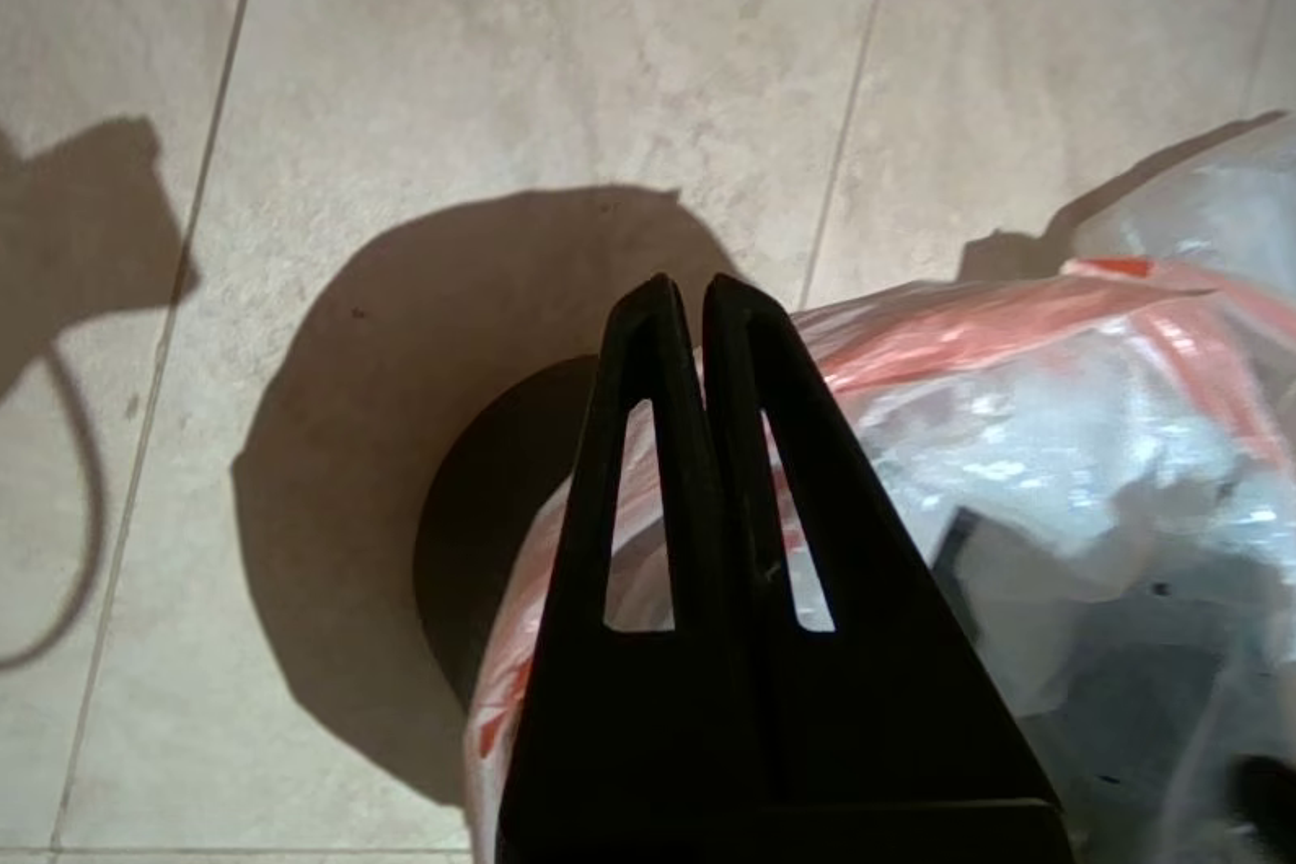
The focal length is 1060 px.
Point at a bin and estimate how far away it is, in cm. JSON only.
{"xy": [470, 543], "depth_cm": 49.6}
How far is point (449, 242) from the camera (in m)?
0.492
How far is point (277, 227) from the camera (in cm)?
46.1
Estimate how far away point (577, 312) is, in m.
0.521
